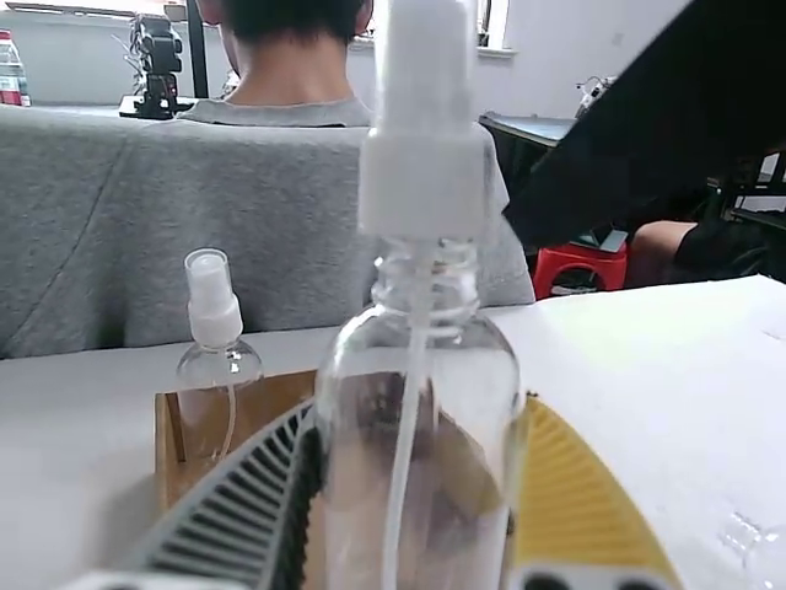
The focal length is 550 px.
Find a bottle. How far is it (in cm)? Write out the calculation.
Pixel: (219, 371)
Endpoints: (183, 355), (257, 355)
Size in pixels = 257 − 183 = 74 px
True size ≈ 4.2 cm
Distance = focal length × true size / size in pixels = 550 × 4.2 / 74 = 31.2 cm
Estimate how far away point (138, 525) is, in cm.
32.0
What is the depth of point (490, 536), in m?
0.117
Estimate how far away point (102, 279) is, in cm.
47.3
